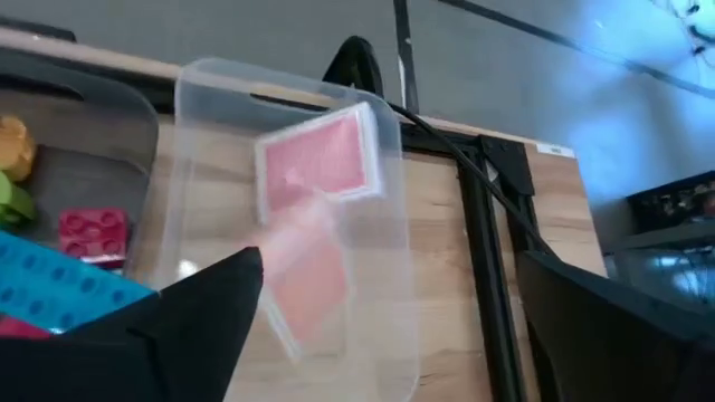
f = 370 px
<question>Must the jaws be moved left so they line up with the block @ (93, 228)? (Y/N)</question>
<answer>Y</answer>
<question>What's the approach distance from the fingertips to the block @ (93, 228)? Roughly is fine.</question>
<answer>I'd say 10 cm.</answer>
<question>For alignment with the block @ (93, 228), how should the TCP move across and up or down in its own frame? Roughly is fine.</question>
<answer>It's 16 cm to the left and 3 cm down in the gripper's frame.</answer>
